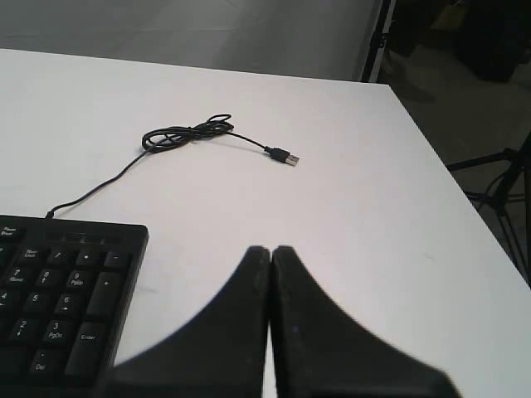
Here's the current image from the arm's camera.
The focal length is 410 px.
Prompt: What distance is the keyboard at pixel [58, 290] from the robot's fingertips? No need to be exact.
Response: 20 centimetres

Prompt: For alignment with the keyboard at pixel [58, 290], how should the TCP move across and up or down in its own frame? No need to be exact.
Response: left by 13 centimetres, down by 8 centimetres

